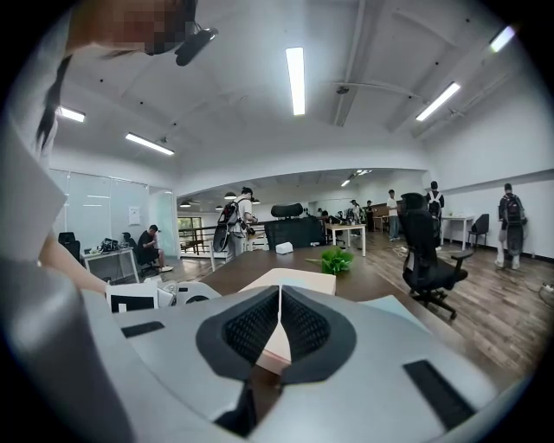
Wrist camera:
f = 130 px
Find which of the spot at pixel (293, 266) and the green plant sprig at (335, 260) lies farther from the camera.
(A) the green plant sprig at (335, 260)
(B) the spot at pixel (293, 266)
(B)
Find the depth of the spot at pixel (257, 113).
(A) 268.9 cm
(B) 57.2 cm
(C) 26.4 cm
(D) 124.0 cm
(A)
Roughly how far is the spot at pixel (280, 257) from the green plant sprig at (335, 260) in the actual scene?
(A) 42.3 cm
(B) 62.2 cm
(A)
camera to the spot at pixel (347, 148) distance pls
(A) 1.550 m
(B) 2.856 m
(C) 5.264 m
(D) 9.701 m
(B)
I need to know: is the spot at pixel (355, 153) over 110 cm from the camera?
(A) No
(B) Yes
(B)
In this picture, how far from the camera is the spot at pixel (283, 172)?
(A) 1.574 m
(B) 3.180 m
(B)
